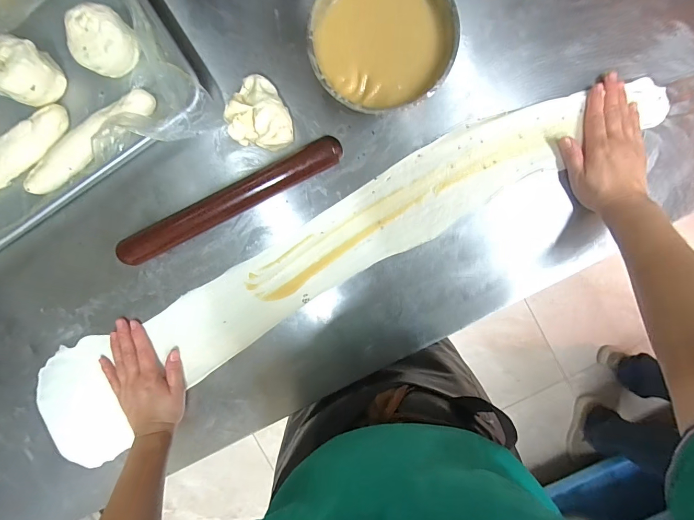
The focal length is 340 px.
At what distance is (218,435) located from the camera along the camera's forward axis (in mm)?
503

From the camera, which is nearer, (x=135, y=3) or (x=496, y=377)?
(x=135, y=3)

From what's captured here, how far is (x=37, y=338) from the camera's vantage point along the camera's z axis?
1.660 feet

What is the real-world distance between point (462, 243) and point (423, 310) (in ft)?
0.349

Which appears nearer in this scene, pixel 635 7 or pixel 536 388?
pixel 635 7

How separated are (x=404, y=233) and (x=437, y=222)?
0.046m

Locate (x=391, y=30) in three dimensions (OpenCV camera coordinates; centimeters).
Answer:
(5.2, -27.3, 40.7)

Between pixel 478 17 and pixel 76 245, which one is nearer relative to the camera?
pixel 478 17

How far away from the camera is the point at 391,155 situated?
0.463 m

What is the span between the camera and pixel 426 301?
47.4cm

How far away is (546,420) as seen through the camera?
139.9 cm

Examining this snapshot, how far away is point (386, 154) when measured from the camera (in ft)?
1.518

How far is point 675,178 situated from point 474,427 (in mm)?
420

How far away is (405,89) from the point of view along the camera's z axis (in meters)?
0.405

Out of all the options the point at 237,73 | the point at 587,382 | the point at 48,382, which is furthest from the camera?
the point at 587,382

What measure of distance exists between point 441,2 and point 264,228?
1.124 feet

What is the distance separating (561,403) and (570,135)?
131.4 centimetres

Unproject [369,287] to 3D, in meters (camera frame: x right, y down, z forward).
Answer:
(0.031, 0.039, 0.475)

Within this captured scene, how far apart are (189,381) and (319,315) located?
8.39 inches

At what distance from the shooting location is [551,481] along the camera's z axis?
1.349 metres

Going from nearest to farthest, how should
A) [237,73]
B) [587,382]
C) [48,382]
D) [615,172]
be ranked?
[615,172] → [237,73] → [48,382] → [587,382]

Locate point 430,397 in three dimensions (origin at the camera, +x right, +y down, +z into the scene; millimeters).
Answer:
(104, 171, 425)

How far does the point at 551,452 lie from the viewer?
1.365 metres
